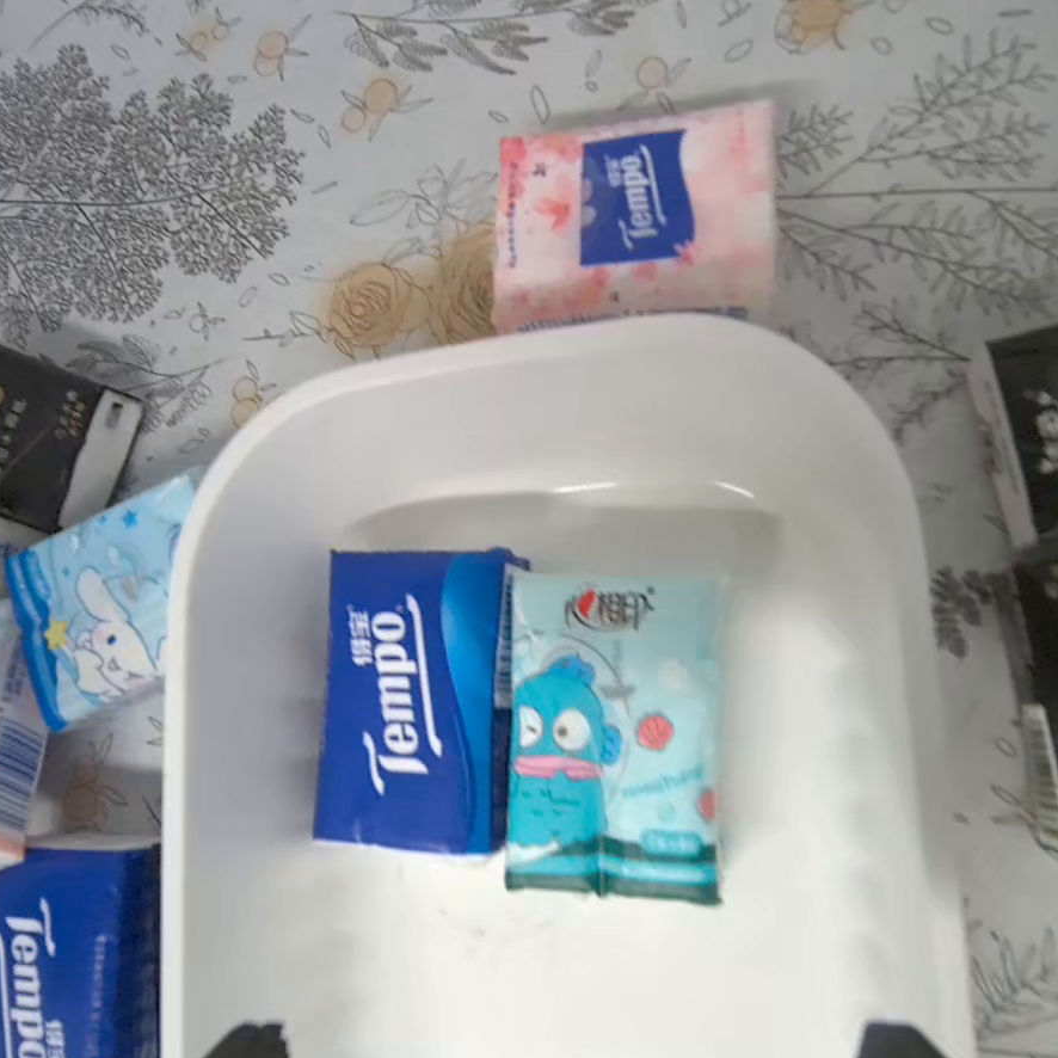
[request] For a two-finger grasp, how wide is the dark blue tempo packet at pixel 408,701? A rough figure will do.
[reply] Probably around 5 centimeters.
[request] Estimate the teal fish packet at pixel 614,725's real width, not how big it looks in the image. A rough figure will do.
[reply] I'd put it at 5 centimeters.
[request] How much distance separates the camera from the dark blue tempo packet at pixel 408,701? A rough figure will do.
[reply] Close to 20 centimeters.
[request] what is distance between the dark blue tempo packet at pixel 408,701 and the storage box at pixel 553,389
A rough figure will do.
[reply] Somewhere around 8 centimeters.
